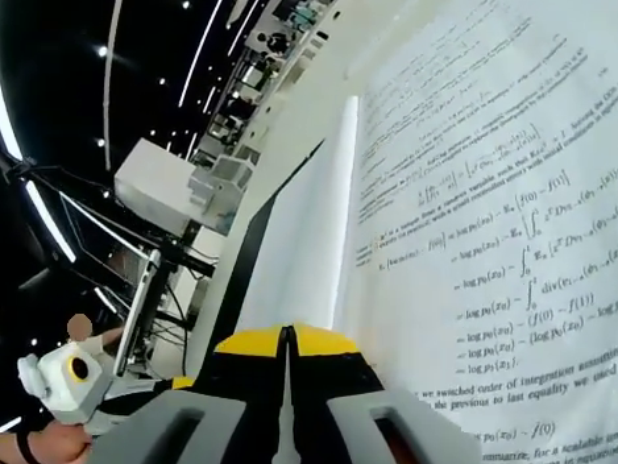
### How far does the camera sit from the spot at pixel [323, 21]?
It's about 1.740 m away.

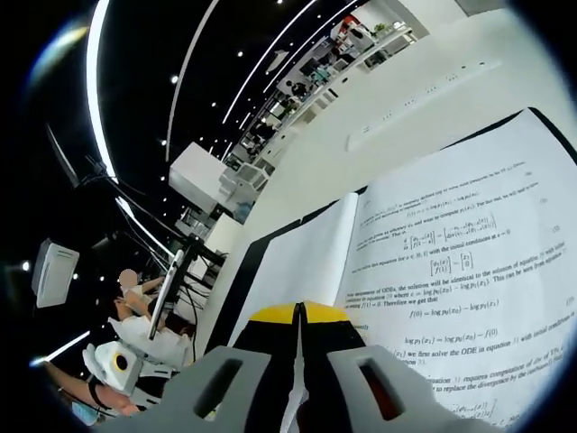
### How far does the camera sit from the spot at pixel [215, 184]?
It's about 4.114 m away.

